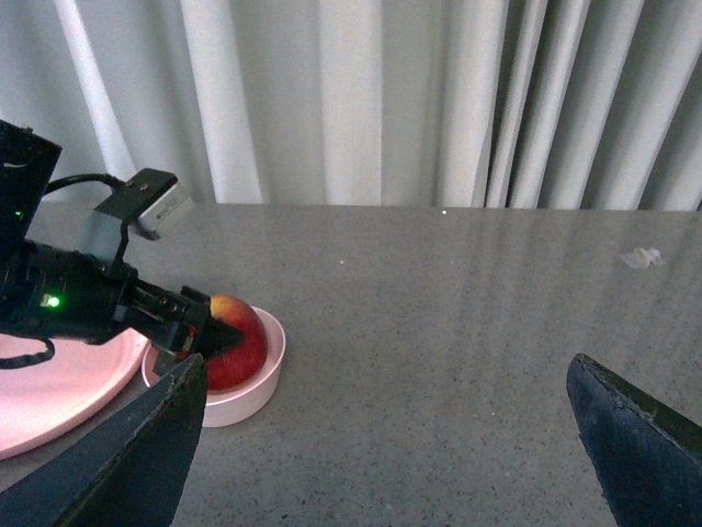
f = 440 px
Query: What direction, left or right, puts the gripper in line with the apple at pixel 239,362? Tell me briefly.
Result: In this image, the apple at pixel 239,362 sits on the gripper's left.
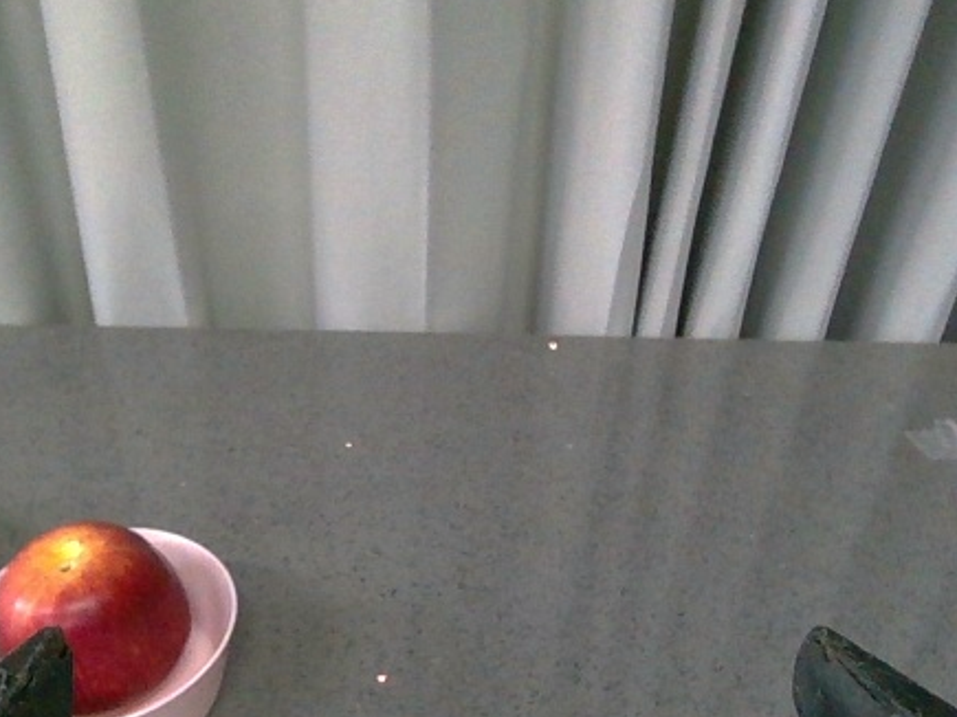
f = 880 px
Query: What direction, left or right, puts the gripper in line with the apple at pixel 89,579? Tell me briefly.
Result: In this image, the apple at pixel 89,579 sits on the gripper's left.
